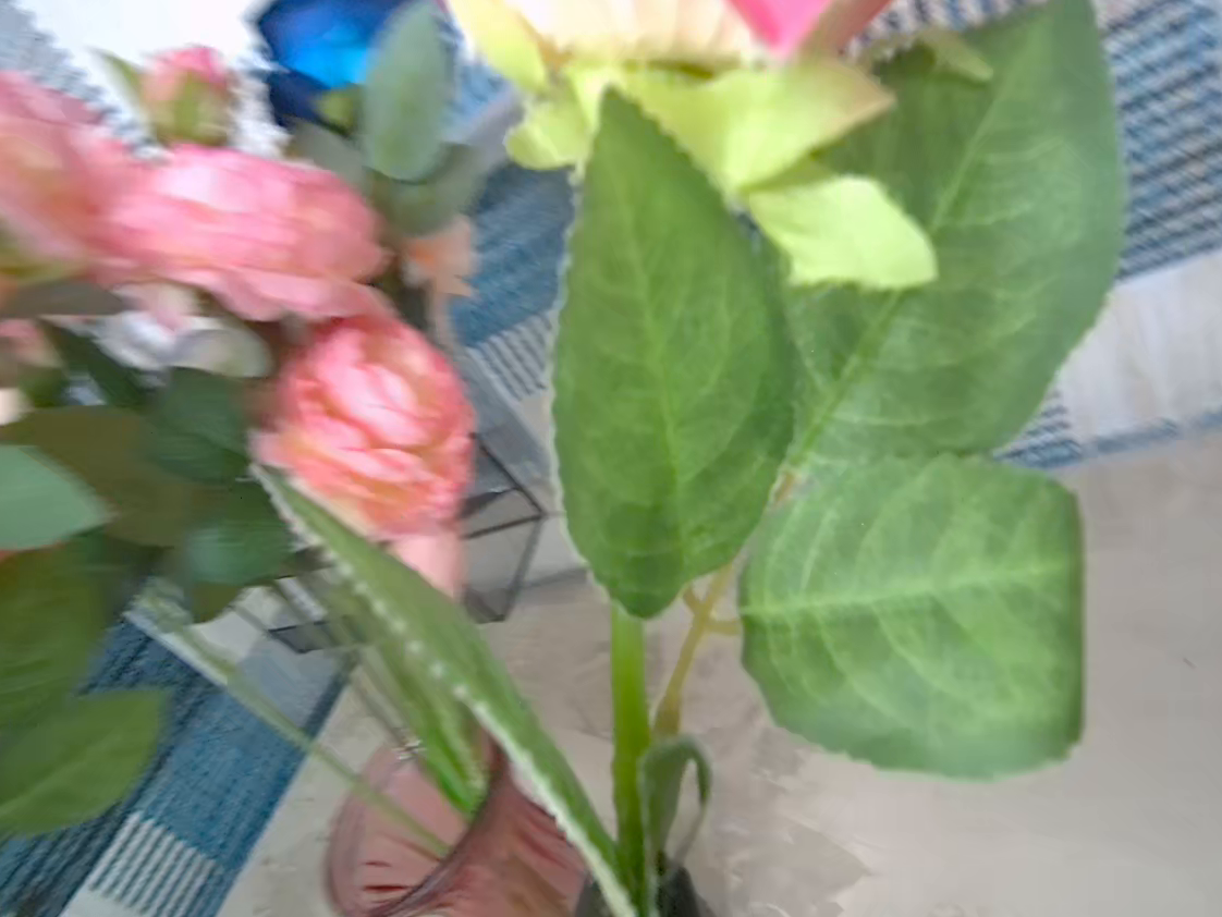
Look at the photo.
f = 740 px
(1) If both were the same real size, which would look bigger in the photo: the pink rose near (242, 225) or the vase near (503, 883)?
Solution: the pink rose
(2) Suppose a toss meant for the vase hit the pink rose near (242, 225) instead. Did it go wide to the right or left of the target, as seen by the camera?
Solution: left
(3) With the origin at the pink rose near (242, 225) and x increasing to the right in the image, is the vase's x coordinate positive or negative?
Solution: positive
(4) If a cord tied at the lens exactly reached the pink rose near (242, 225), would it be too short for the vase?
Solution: yes
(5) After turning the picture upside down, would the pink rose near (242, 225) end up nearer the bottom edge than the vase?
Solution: yes
